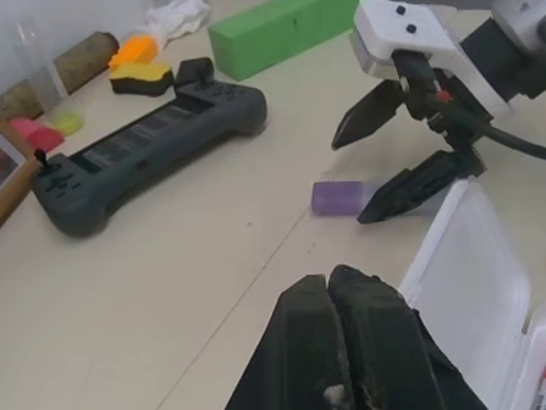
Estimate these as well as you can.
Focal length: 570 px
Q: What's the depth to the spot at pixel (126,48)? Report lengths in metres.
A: About 0.695 metres from the camera.
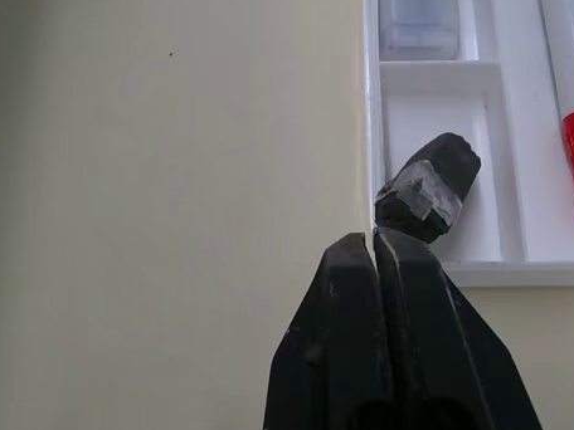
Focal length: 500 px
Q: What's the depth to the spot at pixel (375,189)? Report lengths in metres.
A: About 0.141 metres from the camera.
